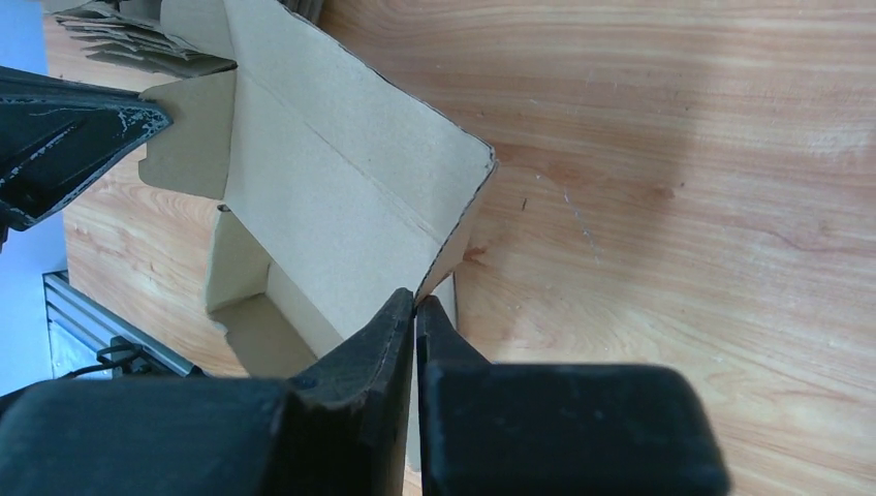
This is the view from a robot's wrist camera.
Question: How much reach is still needed along the approach axis to get level with the paper box at (348, 176)?
a) 13.3 centimetres
b) 26.9 centimetres
c) 6.6 centimetres
d) 3.2 centimetres
Answer: c

Question: Estimate the left/right move needed to align the gripper with the paper box at (348, 176).
a) left: 3.1 centimetres
b) right: 3.1 centimetres
Answer: a

